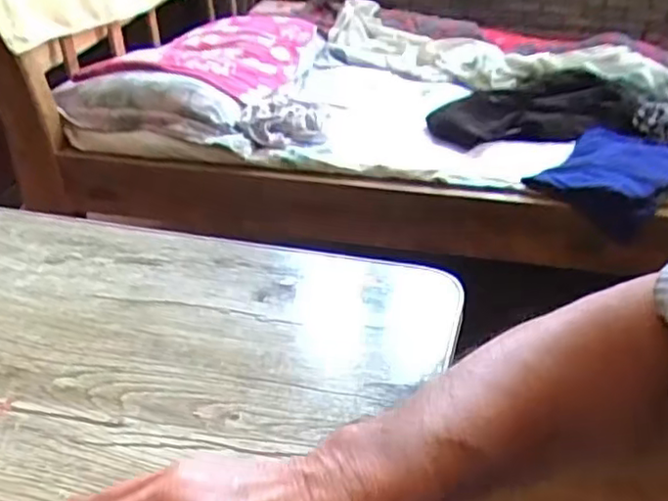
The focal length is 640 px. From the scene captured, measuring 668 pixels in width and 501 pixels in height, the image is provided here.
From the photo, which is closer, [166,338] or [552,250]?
[166,338]

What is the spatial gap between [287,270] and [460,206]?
1.848 feet

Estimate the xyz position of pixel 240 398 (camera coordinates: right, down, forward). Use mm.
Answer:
(-59, 94, 412)

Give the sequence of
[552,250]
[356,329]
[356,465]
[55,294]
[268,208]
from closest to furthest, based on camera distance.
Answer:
1. [356,465]
2. [356,329]
3. [55,294]
4. [552,250]
5. [268,208]

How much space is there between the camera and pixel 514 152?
1203 millimetres

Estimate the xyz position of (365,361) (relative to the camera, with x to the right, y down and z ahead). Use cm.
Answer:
(2.1, 7.5, 43.4)

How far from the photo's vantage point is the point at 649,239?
972mm

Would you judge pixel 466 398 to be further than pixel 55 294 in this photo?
No

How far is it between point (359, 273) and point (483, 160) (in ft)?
2.41

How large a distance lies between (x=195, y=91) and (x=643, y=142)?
0.83m

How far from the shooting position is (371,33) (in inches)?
71.45

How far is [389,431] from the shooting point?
301mm

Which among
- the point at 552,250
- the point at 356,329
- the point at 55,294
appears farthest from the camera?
the point at 552,250

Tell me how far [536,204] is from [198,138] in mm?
601

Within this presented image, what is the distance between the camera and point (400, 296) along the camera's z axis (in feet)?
1.65

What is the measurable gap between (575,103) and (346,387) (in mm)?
1090

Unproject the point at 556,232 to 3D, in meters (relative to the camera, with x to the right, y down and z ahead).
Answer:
(0.355, -0.029, 1.004)

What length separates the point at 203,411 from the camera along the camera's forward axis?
15.94 inches

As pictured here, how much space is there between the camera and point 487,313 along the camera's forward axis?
1.08 meters

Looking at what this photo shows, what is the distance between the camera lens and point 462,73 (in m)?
1.53

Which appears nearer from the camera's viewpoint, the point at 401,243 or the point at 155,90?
the point at 401,243

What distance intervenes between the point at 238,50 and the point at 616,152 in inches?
34.43

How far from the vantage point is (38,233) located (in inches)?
24.25
